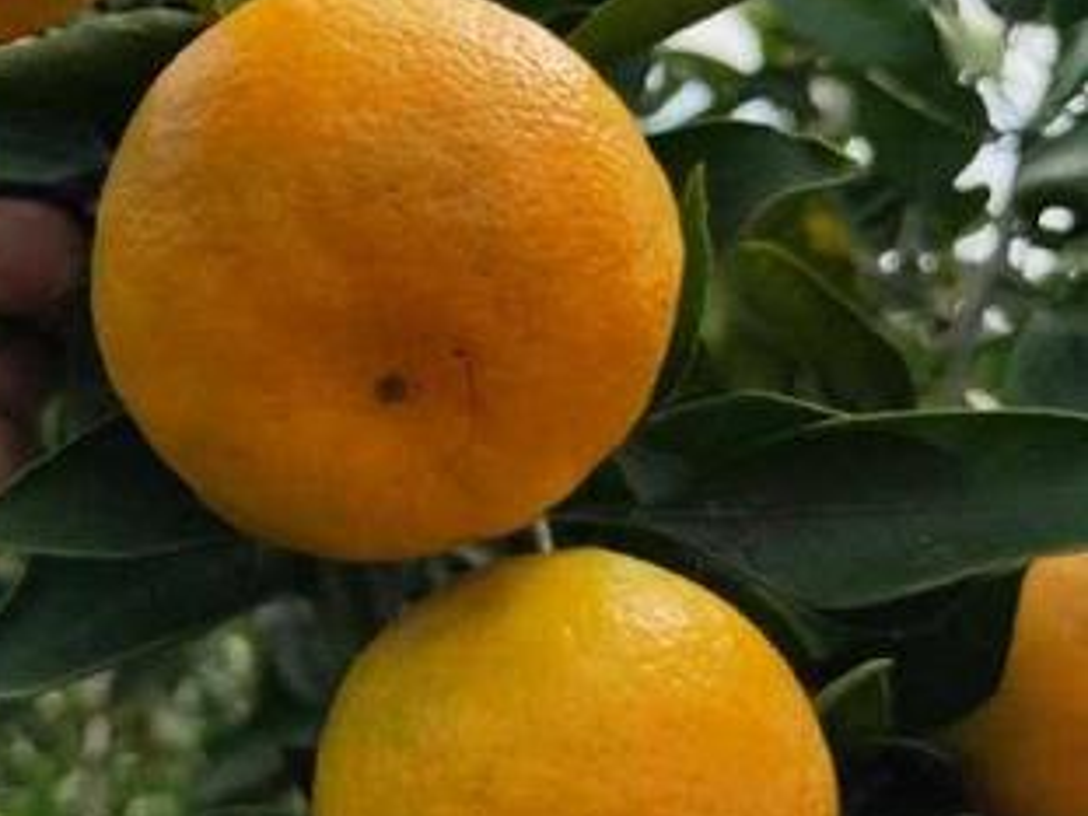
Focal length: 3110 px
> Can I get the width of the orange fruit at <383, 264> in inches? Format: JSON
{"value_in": 2.7}
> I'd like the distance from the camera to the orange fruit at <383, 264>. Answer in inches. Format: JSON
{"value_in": 14.3}
